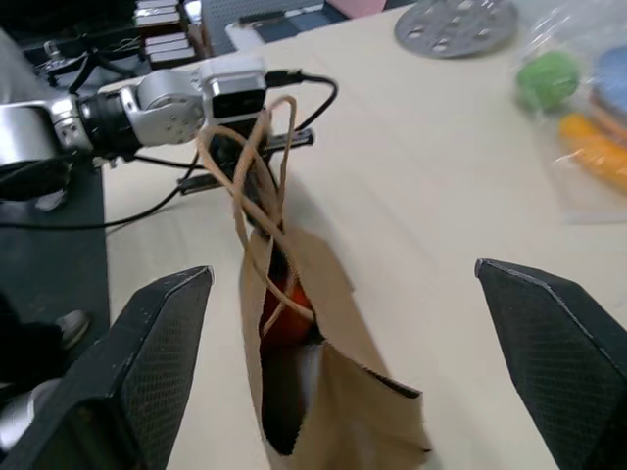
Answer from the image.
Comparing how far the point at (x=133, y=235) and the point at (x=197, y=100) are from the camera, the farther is the point at (x=133, y=235).
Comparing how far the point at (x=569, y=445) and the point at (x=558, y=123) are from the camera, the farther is the point at (x=558, y=123).
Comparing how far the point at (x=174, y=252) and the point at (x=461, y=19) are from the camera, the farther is the point at (x=461, y=19).
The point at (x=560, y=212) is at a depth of 408mm.
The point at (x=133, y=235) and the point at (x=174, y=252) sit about 59mm from each other.
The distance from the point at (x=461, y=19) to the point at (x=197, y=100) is 558mm.
